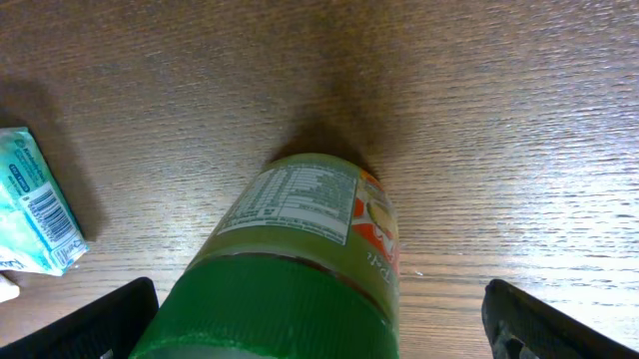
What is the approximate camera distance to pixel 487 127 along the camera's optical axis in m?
0.111

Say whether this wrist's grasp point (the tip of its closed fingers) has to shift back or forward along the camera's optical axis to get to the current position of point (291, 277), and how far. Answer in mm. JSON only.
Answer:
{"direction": "back", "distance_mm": 26}

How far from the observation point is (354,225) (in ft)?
0.290

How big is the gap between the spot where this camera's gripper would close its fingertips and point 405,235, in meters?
0.061

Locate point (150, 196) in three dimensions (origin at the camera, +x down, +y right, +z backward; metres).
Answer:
(0.009, -0.083, -0.161)

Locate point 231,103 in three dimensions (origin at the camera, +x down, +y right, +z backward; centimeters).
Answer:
(-2.9, -3.3, -12.6)

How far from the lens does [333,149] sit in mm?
127

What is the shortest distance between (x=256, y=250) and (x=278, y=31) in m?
0.074

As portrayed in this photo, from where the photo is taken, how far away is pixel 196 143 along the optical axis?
0.139m

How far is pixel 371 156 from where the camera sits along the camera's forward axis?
125 millimetres

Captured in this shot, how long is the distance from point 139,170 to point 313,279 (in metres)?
0.121

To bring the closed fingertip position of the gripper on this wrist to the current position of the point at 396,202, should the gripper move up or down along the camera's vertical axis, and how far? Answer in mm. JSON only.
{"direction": "up", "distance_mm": 25}

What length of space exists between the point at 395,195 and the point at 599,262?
8.5 cm

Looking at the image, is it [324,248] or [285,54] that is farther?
[285,54]

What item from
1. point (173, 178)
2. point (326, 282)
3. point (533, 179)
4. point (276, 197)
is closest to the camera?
point (326, 282)

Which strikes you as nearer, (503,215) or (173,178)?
(503,215)

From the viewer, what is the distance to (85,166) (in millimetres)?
159

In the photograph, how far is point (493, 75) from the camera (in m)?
0.102

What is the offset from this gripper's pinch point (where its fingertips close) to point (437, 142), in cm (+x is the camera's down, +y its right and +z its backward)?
(-4.8, 4.4, -2.2)

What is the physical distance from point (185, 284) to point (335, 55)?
0.083m

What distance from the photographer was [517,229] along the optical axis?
5.05 inches

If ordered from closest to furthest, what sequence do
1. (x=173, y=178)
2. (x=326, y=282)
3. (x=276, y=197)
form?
1. (x=326, y=282)
2. (x=276, y=197)
3. (x=173, y=178)

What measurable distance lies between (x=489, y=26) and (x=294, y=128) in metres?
0.072

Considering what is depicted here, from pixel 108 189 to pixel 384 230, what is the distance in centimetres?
14.4

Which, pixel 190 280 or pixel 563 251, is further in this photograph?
pixel 563 251

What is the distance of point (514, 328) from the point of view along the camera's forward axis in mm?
79

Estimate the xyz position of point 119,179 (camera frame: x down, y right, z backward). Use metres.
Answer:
(0.001, -0.098, -0.160)
